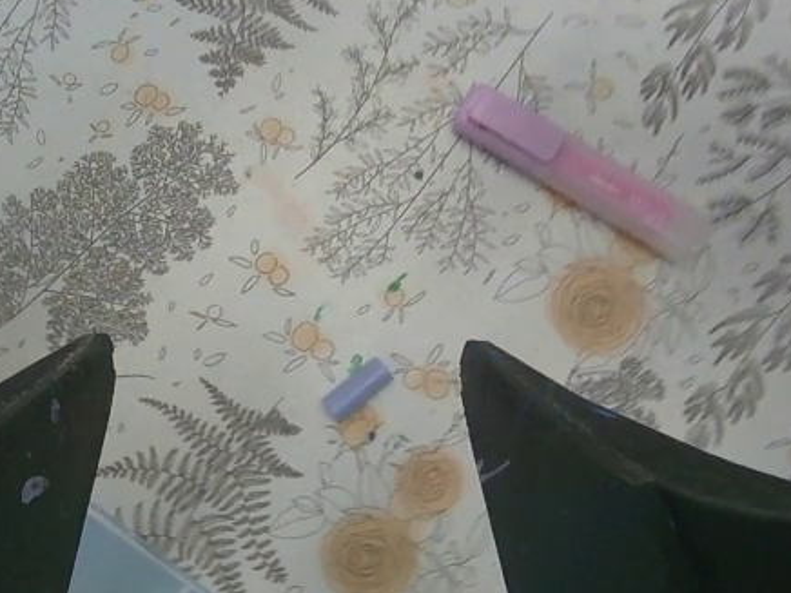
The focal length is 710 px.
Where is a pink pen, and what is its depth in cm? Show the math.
Position in the image: (498, 124)
Endpoints: (461, 102), (703, 245)
Apparent size = sqrt((703 - 461)^2 + (245 - 102)^2) = 281 px
Physical size ≈ 11.9 cm
Distance = focal length * physical size / apparent size = 710 * 11.9 / 281 = 30.1 cm
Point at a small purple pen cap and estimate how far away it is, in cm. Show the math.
Position in the image: (369, 379)
Endpoints: (328, 414), (385, 366)
Apparent size = sqrt((385 - 328)^2 + (414 - 366)^2) = 75 px
Physical size ≈ 3.2 cm
Distance = focal length * physical size / apparent size = 710 * 3.2 / 75 = 30.3 cm
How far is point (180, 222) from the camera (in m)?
0.322
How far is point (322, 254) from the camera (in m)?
0.317
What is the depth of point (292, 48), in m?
0.327
